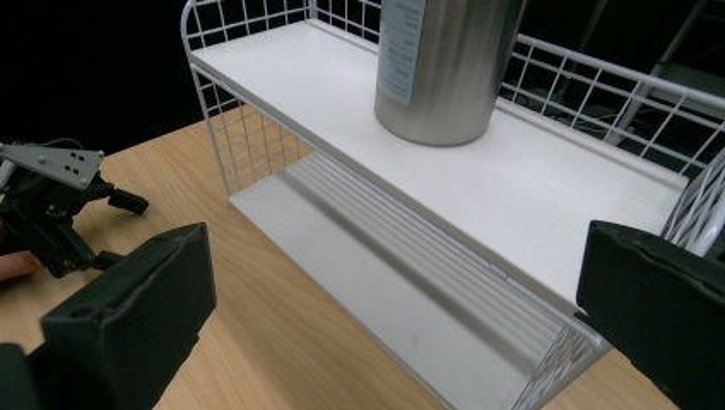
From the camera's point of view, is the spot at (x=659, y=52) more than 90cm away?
yes
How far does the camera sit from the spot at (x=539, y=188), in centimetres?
~23.4cm
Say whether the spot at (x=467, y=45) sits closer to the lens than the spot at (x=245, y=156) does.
yes
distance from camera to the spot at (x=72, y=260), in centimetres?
~35.2cm
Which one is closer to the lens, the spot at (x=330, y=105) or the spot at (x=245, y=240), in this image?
the spot at (x=330, y=105)
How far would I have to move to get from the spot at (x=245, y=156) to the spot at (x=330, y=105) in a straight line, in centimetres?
~30.0cm
